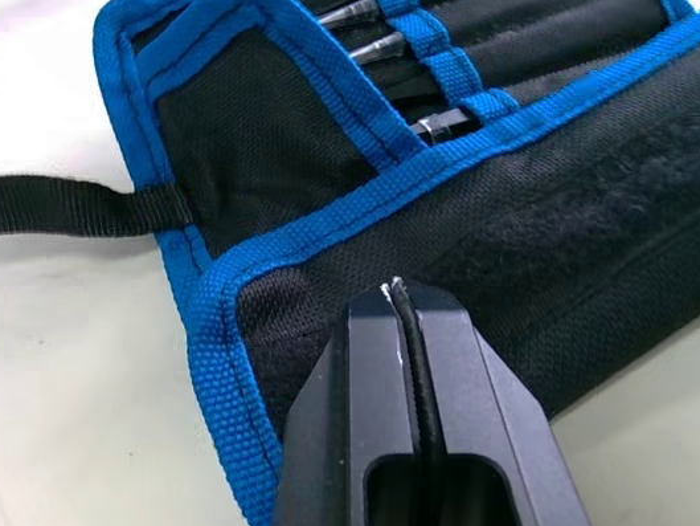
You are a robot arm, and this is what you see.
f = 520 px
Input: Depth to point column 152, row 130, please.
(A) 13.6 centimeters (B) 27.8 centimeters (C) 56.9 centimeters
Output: A
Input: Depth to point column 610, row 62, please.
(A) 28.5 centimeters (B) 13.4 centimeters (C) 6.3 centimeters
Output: B
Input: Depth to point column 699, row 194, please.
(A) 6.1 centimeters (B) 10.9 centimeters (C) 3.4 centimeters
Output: B
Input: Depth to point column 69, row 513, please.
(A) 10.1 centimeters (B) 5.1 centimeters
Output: A
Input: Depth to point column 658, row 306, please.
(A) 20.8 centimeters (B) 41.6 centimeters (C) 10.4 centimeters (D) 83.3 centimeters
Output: C
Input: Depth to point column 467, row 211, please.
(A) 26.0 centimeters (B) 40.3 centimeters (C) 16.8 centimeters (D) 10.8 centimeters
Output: D
